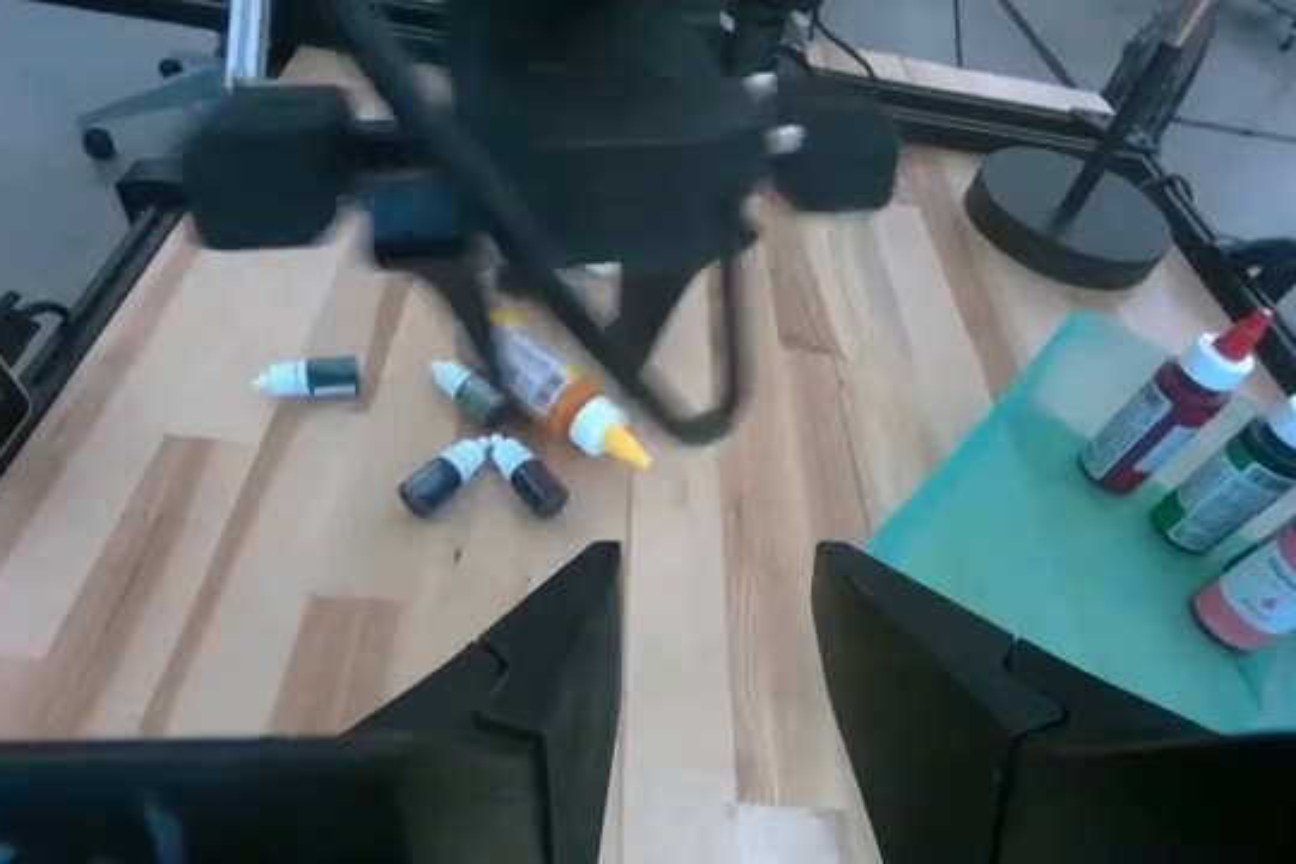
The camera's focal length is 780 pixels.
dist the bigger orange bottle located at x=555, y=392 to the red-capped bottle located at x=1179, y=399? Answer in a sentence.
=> The distance from the bigger orange bottle located at x=555, y=392 to the red-capped bottle located at x=1179, y=399 is 12in.
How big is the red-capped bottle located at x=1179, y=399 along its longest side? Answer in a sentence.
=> The actual length of the red-capped bottle located at x=1179, y=399 is close to 5in.
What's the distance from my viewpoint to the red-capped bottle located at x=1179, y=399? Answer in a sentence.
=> The estimated depth of the red-capped bottle located at x=1179, y=399 from the camera is 15in.
